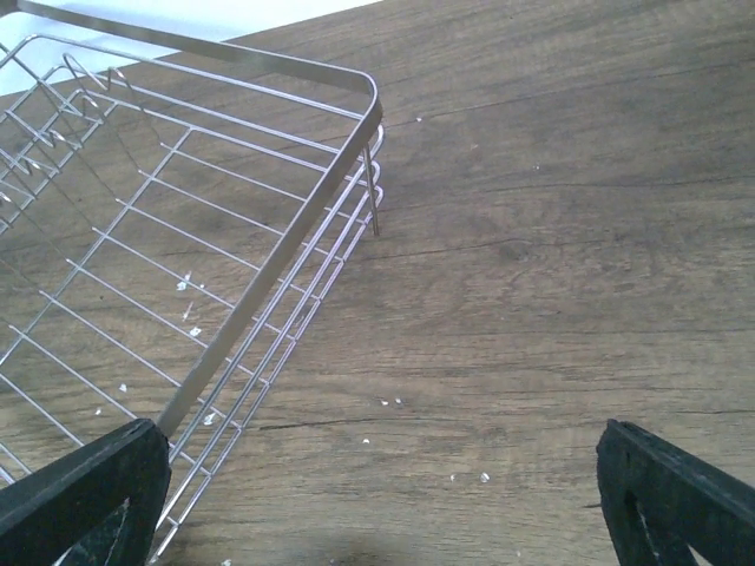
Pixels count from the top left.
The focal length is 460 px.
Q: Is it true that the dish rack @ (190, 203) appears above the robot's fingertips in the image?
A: Yes.
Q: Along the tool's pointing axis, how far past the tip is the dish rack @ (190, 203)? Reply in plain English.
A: 0.308 metres in the pointing direction.
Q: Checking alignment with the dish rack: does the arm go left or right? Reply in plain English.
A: Should be left.
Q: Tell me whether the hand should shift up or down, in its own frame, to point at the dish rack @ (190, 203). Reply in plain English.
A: Go down.
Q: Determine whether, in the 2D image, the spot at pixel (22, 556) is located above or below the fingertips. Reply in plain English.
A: The spot at pixel (22, 556) appears below the fingertips in the 2D image.
